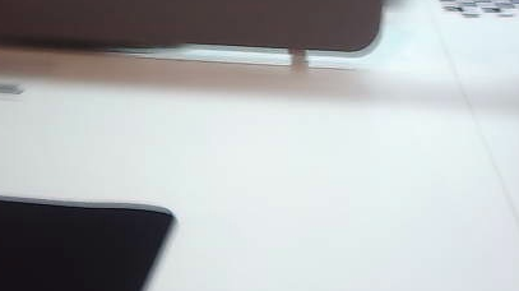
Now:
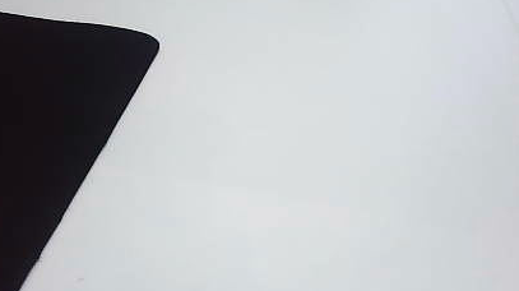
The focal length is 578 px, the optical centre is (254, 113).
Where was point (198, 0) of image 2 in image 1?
[208, 169]
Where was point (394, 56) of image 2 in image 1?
[385, 211]
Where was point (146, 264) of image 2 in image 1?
out of view
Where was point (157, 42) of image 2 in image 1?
[173, 216]
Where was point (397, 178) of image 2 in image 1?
out of view
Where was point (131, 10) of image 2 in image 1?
[150, 185]
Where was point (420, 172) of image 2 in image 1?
out of view
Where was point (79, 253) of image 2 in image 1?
out of view
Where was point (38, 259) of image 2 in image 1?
out of view
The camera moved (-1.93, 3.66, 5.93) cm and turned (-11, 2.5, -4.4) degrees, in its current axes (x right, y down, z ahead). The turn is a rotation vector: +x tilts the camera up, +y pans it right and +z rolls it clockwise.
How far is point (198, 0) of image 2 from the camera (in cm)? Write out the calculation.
Match in image 1: (208, 169)
Lens distortion: small
Corrected for the turn = (208, 169) rotated by (11, -2.5, 4.4) degrees = (183, 53)
Shift in y = 53 - 0 = 53 px
Pixels from centre = 53 - 113 = -60 px
Depth = (focal length * move down - pixels from centre * move ahead) / shift = (578 * 3.66 - (-60) * 5.93) / 53 = (2115.48 - (-355.8)) / 53 = 2471.28 / 53 = 46.6 cm
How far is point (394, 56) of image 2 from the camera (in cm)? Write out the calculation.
Match in image 1: (385, 211)
Lens distortion: small
Corrected for the turn = (385, 211) rotated by (11, -2.5, 4.4) degrees = (353, 107)
Shift in y = 107 - 56 = 51 px
Pixels from centre = 107 - 113 = -6 px
Depth = (focal length * move down - pixels from centre * move ahead) / shift = (578 * 3.66 - (-6) * 5.93) / 51 = (2115.48 - (-35.58)) / 51 = 2151.06 / 51 = 42.2 cm
